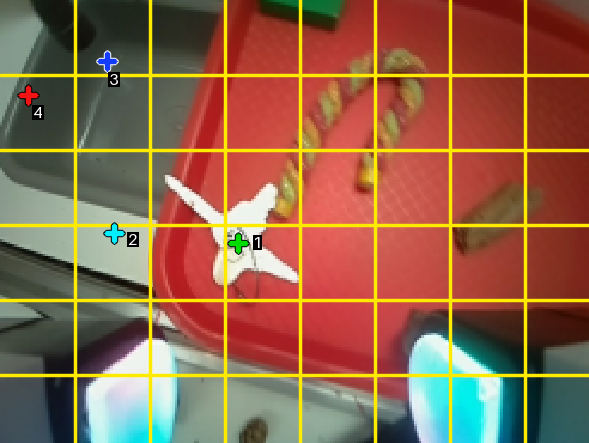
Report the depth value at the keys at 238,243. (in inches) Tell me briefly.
Close to 8.2in.
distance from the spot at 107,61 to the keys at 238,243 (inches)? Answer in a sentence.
It's about 8.2in.
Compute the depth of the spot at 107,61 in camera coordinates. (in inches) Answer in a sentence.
Its depth is about 10.4in.
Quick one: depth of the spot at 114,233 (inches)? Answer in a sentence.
The spot at 114,233 sits about 9.0in away.
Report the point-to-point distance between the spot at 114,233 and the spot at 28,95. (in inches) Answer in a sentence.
The distance is about 6.5in.
